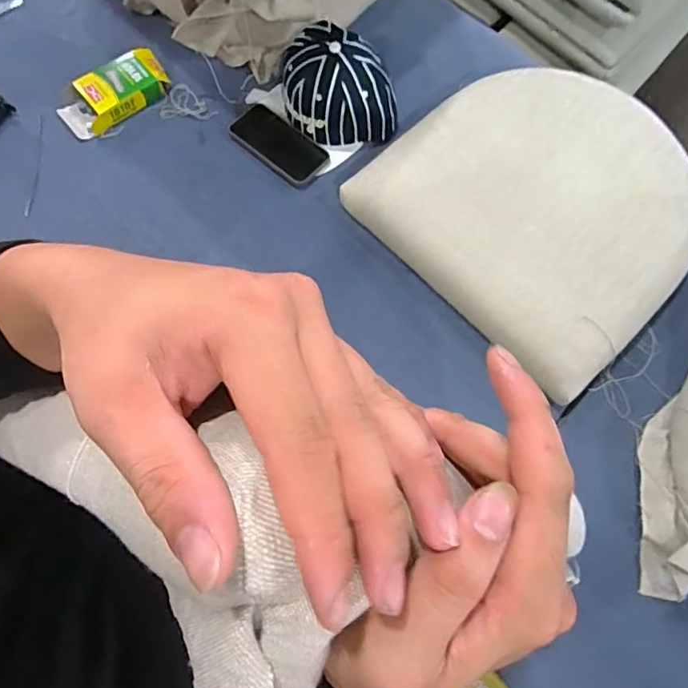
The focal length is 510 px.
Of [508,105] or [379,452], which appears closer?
[379,452]

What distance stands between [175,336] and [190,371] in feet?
0.040

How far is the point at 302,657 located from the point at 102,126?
87.8cm

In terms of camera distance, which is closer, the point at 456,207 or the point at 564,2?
the point at 456,207

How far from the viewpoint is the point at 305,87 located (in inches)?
30.67

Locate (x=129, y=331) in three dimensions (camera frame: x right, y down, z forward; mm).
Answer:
(-68, -4, 161)

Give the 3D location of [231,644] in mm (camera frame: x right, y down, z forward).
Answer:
(-34, 90, 150)

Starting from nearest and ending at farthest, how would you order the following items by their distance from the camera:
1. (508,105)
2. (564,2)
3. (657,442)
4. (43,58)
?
1. (657,442)
2. (508,105)
3. (43,58)
4. (564,2)

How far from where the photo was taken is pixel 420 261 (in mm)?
759

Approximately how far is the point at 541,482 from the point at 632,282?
2.139 ft

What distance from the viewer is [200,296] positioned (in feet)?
0.518

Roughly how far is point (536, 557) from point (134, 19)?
41.59 inches

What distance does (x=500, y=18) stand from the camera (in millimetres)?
1442

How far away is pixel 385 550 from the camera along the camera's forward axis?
0.472 ft

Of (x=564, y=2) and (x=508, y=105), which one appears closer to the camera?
(x=508, y=105)

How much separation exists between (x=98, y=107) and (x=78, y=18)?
216 mm

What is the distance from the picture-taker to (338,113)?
2.627ft

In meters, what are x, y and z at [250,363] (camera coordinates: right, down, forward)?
(-0.027, 0.006, 0.149)

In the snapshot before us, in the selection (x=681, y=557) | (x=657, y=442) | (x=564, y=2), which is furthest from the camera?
(x=564, y=2)

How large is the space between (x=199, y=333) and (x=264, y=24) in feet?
2.816

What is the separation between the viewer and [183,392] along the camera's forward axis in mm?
165

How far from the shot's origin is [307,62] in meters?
0.770

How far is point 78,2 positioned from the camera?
0.895 m
